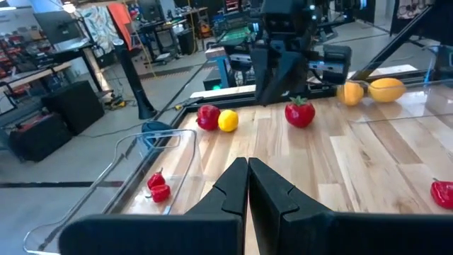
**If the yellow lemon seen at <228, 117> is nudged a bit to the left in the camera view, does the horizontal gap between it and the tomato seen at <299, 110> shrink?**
No

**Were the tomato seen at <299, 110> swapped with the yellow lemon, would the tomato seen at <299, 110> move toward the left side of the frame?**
Yes

